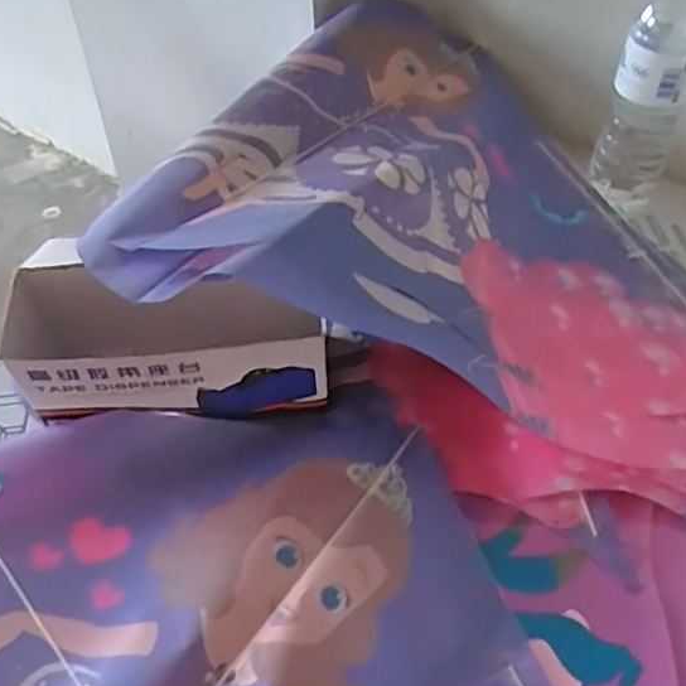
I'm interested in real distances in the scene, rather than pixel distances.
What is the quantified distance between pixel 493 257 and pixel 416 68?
0.26 meters

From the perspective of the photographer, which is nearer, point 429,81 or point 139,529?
point 139,529

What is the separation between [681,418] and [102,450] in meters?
0.41

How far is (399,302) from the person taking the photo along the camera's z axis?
0.47 metres

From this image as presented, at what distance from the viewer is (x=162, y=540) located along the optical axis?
1.593ft

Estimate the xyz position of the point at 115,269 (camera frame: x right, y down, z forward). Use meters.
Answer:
(-0.148, -0.048, 0.460)

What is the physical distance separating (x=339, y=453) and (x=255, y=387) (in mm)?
77

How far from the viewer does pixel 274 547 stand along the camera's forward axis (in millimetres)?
467

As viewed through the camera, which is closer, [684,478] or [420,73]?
[684,478]

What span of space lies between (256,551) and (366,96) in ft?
1.40

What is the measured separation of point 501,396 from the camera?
1.570 ft

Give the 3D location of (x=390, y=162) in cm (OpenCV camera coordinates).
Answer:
(3.7, -14.1, 55.3)

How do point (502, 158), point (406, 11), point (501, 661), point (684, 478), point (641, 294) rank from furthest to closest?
point (406, 11)
point (502, 158)
point (641, 294)
point (684, 478)
point (501, 661)

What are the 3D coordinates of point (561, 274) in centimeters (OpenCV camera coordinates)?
(18.1, -5.7, 59.1)

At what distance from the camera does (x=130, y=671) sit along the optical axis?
42.2 centimetres

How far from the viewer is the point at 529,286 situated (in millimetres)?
566

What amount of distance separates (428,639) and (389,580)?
0.135ft

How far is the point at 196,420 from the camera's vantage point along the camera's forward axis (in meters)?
0.53

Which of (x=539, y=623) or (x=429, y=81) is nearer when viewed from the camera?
(x=539, y=623)

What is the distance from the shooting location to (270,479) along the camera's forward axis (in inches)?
19.86

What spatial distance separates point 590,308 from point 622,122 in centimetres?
18.2

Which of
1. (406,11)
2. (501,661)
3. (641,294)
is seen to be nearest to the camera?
(501,661)

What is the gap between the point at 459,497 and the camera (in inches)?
19.94
